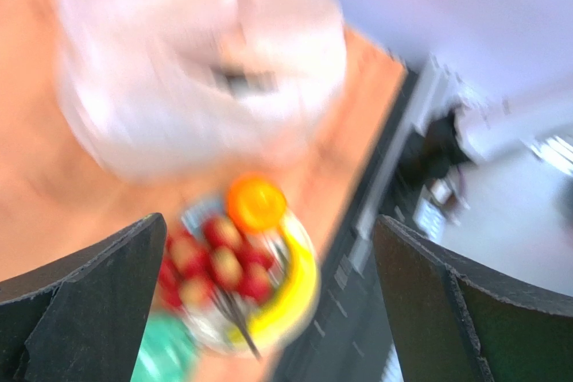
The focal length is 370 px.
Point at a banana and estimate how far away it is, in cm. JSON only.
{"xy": [284, 313], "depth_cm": 46.1}
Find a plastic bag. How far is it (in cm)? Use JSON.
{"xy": [151, 105], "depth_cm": 34.7}
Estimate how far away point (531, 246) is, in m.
0.679
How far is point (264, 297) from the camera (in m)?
0.416
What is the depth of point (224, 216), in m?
0.470
